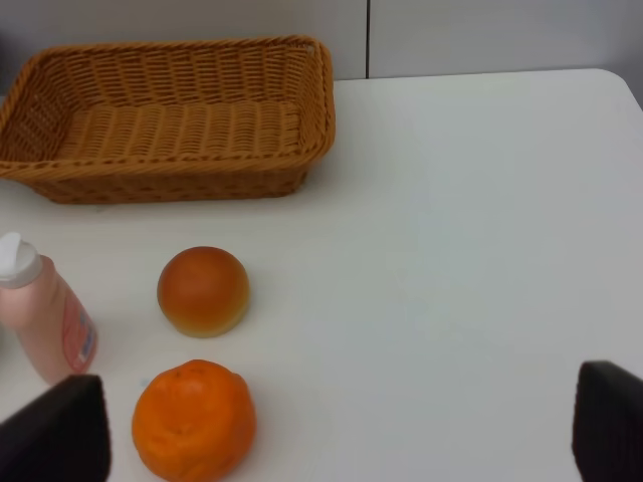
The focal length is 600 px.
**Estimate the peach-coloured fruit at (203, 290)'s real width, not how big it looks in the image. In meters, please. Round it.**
0.07 m

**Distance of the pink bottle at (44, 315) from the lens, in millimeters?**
378 mm

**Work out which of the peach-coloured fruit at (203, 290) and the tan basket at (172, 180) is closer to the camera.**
the peach-coloured fruit

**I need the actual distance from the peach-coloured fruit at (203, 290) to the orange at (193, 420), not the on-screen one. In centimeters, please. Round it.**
10 cm

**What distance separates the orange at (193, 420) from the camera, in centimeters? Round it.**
34 cm

